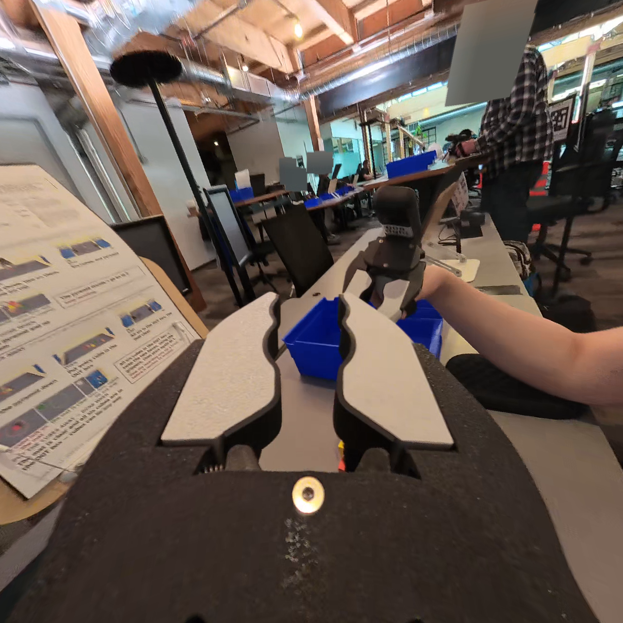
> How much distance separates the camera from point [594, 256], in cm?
Roughly 223.3 cm
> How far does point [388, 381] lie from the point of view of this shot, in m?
Roughly 0.078 m
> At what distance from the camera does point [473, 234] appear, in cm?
Roughly 131.5 cm
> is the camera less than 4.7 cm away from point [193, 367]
No
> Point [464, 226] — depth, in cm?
Roughly 144.4 cm
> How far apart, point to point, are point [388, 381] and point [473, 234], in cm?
Roughly 152.5 cm
